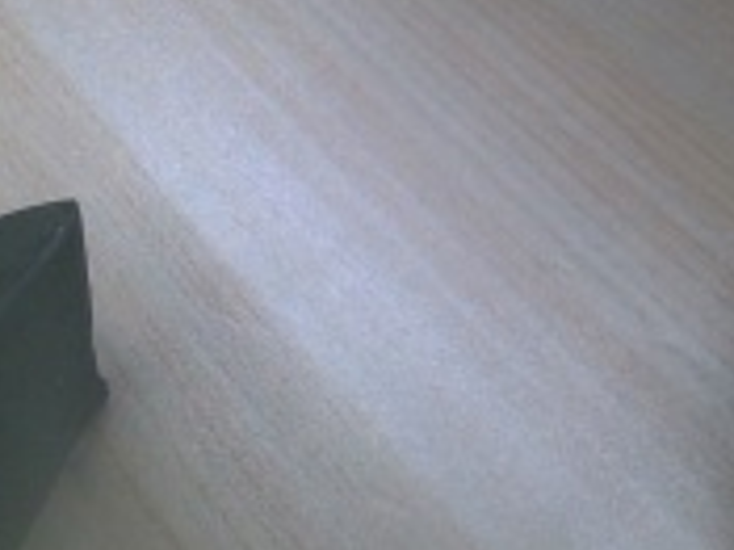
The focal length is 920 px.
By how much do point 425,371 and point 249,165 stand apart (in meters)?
0.03

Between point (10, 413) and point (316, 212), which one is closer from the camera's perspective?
point (10, 413)

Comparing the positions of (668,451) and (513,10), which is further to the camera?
(513,10)

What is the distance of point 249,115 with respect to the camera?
118mm

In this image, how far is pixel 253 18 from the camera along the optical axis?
12.4 cm

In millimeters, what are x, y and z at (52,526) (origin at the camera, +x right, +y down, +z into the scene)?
(-33, 26, 98)

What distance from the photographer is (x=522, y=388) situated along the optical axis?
0.335 ft

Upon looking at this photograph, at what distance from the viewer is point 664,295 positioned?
10.6 centimetres

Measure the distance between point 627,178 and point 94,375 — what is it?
67 mm

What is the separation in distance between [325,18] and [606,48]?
0.126 ft

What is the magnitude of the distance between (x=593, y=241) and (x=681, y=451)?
0.03 meters

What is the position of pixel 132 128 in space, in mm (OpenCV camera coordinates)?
(-30, -19, 117)

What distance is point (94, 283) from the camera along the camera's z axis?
0.358ft

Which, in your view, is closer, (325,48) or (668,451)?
(668,451)

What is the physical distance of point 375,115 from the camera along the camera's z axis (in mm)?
117

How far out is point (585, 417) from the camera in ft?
0.33

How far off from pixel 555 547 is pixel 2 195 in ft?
0.25

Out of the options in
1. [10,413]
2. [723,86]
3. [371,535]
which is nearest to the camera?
[10,413]

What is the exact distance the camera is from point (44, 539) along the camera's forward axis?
3.84 inches

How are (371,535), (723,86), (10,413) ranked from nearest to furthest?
(10,413) < (371,535) < (723,86)

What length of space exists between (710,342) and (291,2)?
71 millimetres

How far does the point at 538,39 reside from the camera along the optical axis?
0.397 ft

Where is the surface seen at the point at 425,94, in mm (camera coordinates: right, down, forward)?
(8, -24, 118)
